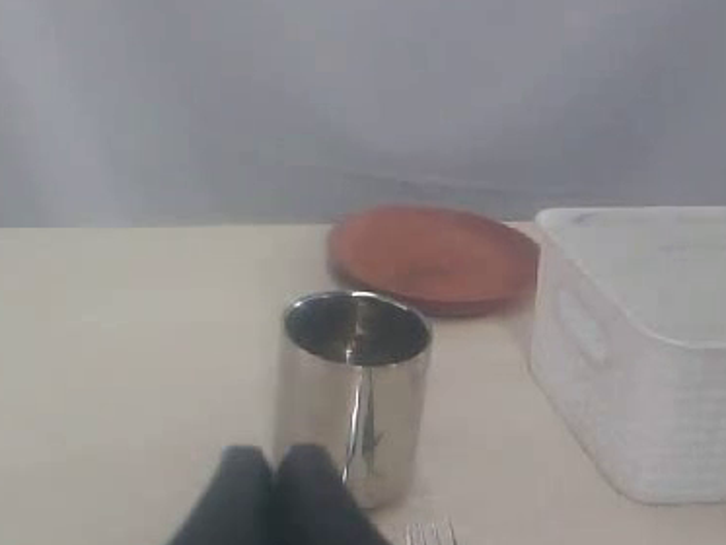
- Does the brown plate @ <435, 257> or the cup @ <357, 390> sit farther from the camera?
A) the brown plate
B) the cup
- A
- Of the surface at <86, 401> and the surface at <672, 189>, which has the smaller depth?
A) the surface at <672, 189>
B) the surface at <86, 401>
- B
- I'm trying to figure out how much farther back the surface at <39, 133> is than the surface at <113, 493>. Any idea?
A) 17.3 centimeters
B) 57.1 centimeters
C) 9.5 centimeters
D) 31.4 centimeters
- B
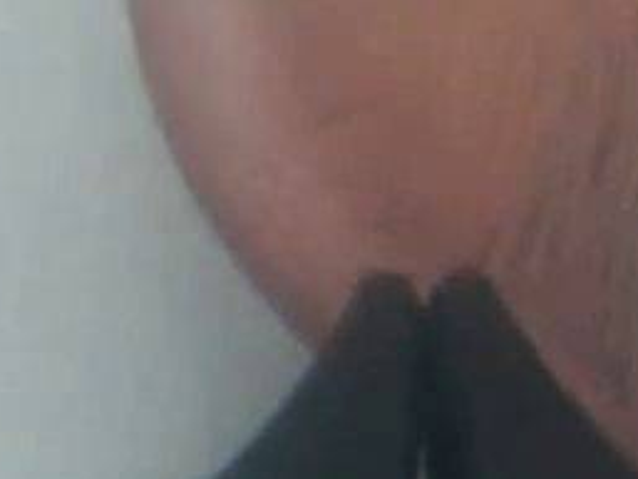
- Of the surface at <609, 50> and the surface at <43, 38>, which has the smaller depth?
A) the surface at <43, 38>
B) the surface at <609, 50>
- B
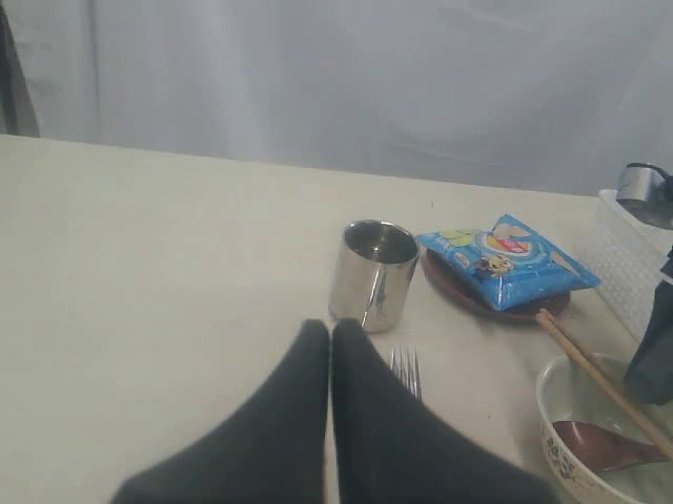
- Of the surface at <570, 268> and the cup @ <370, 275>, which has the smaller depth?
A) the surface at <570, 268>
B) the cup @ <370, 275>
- B
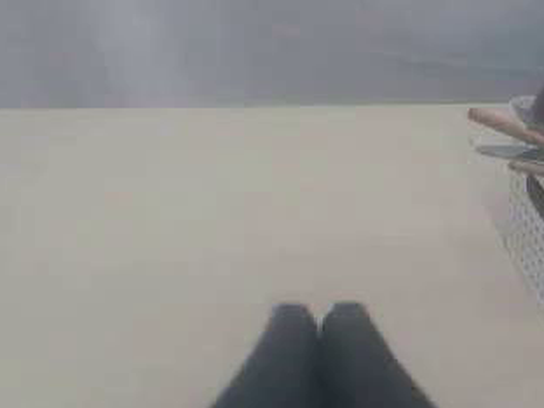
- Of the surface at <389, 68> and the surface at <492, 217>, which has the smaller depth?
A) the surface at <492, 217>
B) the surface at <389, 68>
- A
